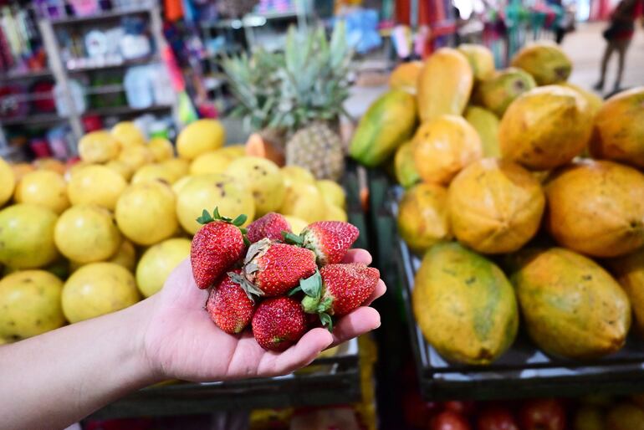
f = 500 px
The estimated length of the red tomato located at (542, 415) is 69 millimeters.
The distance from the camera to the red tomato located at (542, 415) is 747 millimeters.
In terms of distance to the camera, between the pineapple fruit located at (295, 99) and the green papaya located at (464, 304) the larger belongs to the pineapple fruit.
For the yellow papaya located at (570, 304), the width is 121 millimeters.
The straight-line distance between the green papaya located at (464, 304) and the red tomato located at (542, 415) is 276 millimeters.
